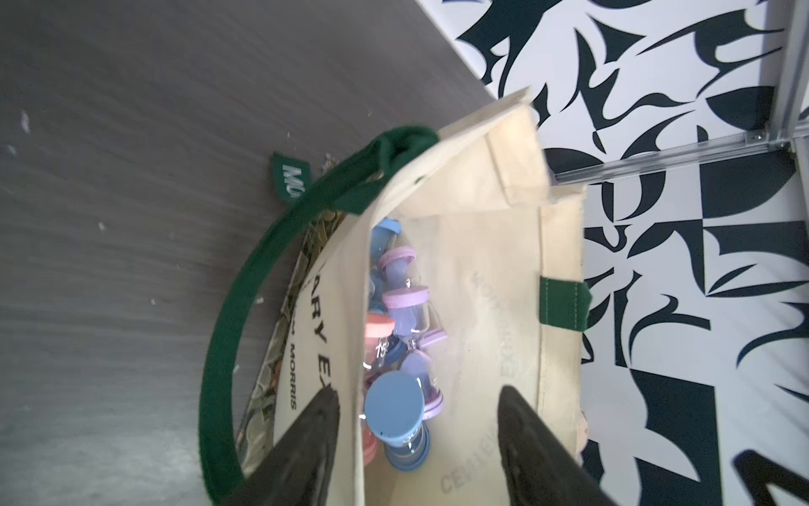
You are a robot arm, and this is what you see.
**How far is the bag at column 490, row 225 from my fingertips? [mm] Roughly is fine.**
roughly 191 mm

